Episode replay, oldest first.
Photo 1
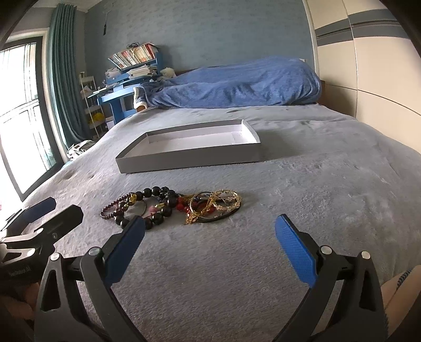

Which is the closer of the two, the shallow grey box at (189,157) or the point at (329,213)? the point at (329,213)
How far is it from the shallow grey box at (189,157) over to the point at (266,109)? roughly 0.657 meters
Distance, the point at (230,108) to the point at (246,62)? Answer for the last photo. roughly 0.694 meters
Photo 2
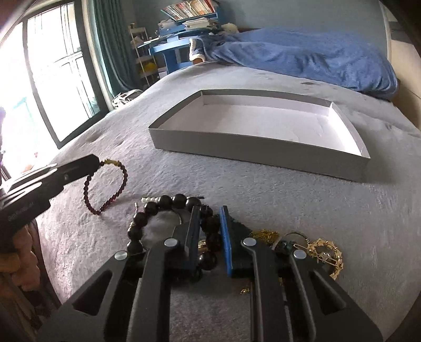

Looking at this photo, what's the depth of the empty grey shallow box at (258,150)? roughly 0.166 meters
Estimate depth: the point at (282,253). roughly 0.072 meters
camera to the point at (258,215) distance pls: roughly 0.135 meters
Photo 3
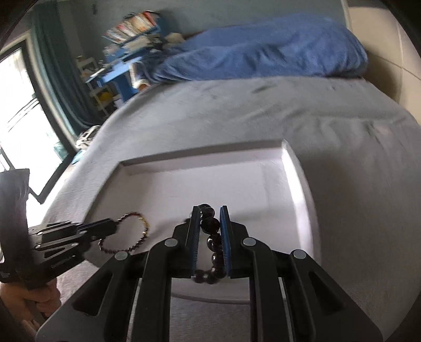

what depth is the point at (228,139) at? roughly 0.304 meters
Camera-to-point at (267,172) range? roughly 0.215 meters
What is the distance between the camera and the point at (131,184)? roughly 0.274 meters
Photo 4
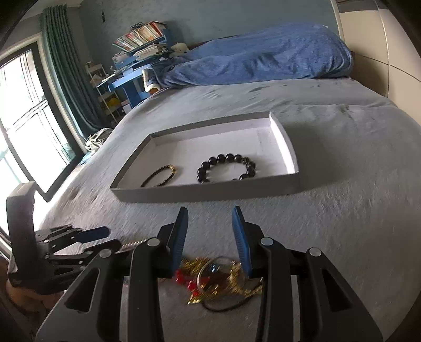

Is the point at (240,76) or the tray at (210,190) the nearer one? the tray at (210,190)
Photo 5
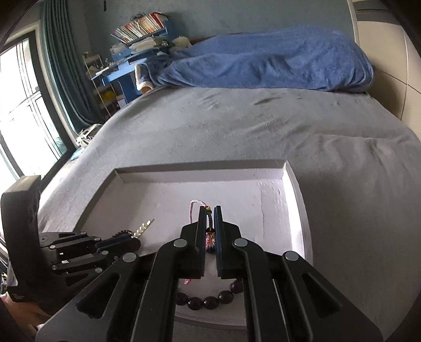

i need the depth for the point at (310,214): roughly 0.169 meters
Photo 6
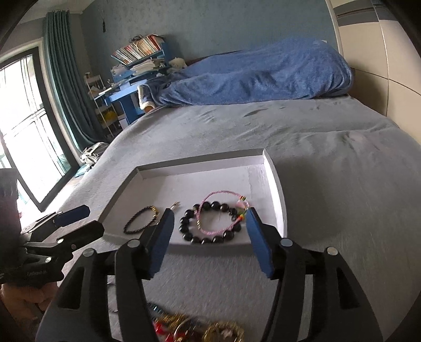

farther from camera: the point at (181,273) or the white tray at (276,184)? the white tray at (276,184)
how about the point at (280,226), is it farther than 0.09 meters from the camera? yes
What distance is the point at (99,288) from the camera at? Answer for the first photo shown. roughly 0.040 meters
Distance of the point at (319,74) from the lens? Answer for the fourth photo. roughly 0.603 meters
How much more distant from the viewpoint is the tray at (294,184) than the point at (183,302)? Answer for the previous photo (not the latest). roughly 0.053 meters
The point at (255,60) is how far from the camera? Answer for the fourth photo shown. roughly 0.752 meters
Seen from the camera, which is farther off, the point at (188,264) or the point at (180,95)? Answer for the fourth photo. the point at (180,95)
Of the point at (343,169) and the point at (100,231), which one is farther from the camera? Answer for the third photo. the point at (343,169)
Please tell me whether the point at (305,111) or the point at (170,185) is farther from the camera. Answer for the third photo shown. the point at (305,111)
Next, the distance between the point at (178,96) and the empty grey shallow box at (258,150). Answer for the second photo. roughly 0.374 meters
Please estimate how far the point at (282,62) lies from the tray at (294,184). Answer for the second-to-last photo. roughly 0.776 meters
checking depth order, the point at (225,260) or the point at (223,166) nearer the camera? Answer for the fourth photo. the point at (225,260)
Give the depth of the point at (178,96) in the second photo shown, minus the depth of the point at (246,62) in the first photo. -0.718 meters
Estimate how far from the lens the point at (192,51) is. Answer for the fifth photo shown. roughly 0.924 meters
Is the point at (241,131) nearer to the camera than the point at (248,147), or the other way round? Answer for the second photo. the point at (248,147)
